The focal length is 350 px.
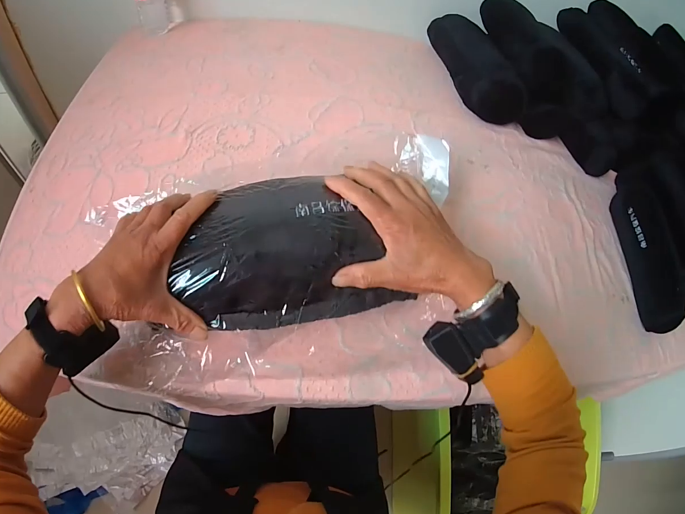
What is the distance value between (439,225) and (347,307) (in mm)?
119

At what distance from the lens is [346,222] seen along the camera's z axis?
0.320 meters

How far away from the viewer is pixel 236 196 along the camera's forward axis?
31.5 centimetres

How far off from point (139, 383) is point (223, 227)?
0.178m

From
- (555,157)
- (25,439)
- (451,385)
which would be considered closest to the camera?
(25,439)

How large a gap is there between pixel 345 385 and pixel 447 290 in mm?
146

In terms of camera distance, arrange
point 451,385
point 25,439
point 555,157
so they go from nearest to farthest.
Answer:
1. point 25,439
2. point 451,385
3. point 555,157

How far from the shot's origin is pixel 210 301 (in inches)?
11.52

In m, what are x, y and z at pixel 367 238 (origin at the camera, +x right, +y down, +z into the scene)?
(0.024, -0.017, 0.328)

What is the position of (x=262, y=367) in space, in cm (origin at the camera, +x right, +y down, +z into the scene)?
(-8.0, 11.3, 33.8)

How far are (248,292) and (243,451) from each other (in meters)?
0.289

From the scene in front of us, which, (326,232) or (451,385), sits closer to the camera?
(326,232)

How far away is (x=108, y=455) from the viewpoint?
2.251ft

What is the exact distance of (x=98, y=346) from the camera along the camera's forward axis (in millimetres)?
256

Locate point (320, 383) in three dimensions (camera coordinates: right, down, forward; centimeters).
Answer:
(-2.1, 13.0, 34.5)

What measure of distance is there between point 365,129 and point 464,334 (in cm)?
35.9

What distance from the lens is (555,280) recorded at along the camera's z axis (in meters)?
0.482

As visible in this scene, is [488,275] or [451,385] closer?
[488,275]

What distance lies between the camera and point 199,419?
1.578 ft

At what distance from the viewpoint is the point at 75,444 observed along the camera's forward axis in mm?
651

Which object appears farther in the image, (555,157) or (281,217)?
(555,157)

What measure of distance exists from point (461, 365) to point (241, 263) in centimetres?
22.6

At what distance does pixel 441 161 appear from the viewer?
0.441 metres
